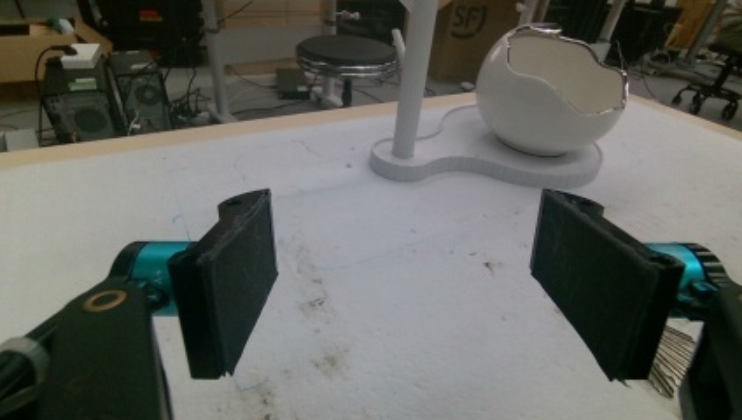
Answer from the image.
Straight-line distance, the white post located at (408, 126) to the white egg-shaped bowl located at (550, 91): 0.119 m.
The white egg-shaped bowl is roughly 0.127 m across.
